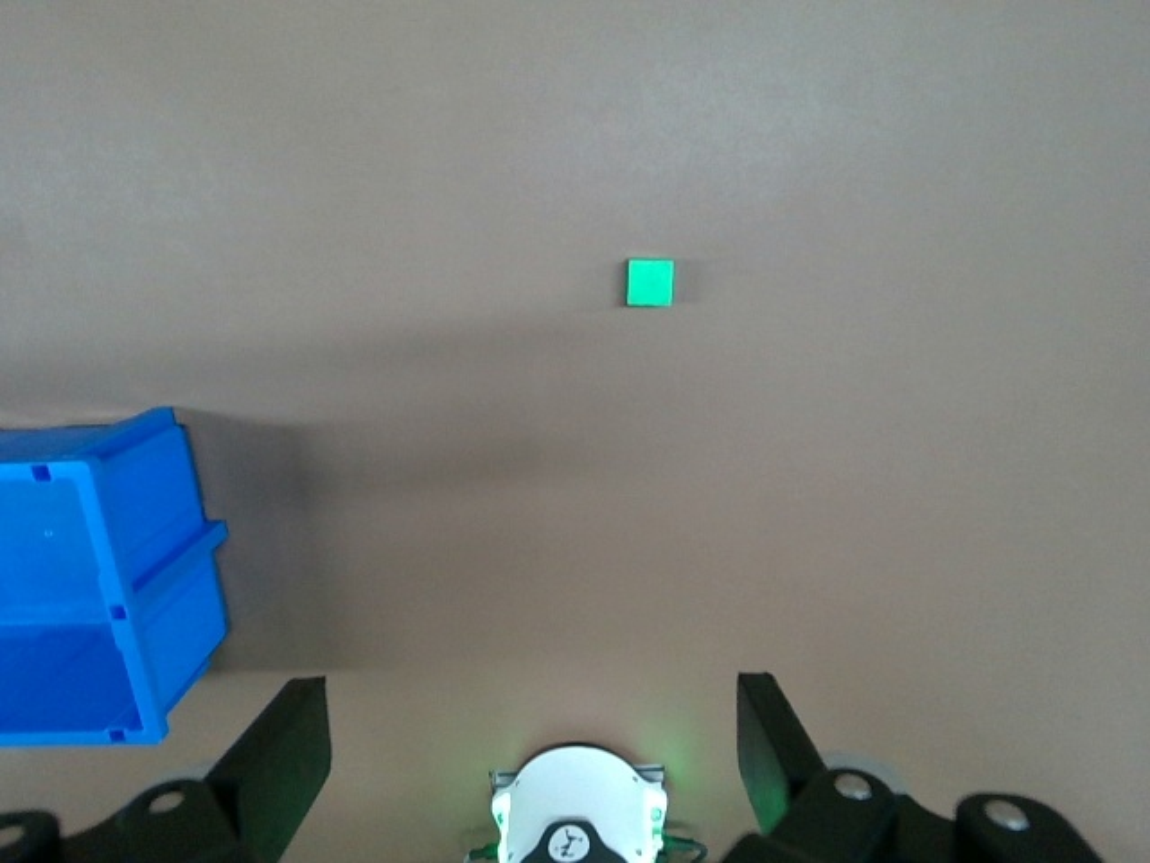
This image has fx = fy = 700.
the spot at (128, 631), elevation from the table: 15 cm.
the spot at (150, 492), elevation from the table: 7 cm.
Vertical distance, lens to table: 59 cm.
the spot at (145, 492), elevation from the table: 8 cm.
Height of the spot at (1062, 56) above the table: 0 cm.
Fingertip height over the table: 46 cm.
